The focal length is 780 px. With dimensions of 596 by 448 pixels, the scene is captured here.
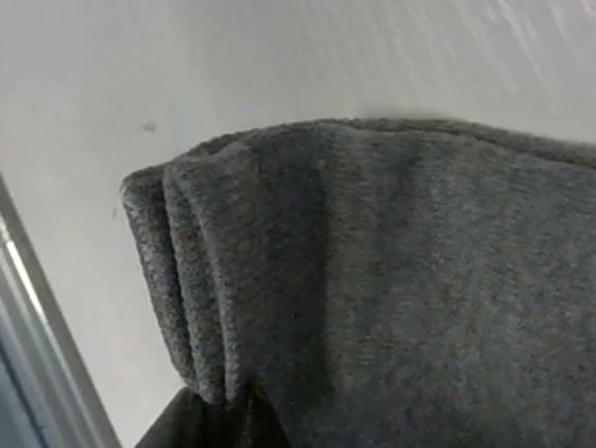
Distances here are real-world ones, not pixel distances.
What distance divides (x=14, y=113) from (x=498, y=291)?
19.8 centimetres

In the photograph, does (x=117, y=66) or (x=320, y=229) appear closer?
(x=320, y=229)

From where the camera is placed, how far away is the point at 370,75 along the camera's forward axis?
14.3 cm

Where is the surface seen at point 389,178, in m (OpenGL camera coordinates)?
(0.015, 0.007, -0.134)

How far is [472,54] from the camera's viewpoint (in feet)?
0.413

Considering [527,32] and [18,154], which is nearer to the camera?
[527,32]

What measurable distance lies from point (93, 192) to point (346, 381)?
12.3cm

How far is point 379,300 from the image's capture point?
0.143 metres

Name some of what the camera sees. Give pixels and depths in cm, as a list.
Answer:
- plain dark grey sock (531, 332): 12.5 cm

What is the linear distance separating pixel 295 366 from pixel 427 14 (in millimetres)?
64

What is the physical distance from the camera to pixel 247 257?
13.0 centimetres

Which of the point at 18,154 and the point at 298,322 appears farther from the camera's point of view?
the point at 18,154

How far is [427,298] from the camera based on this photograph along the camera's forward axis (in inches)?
5.39

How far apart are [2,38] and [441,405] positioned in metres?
0.194

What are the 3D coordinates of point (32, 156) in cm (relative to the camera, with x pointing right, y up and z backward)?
(-9.2, 2.3, -26.7)

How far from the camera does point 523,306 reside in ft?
0.409

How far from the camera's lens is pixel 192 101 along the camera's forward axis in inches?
7.33

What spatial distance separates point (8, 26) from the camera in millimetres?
250
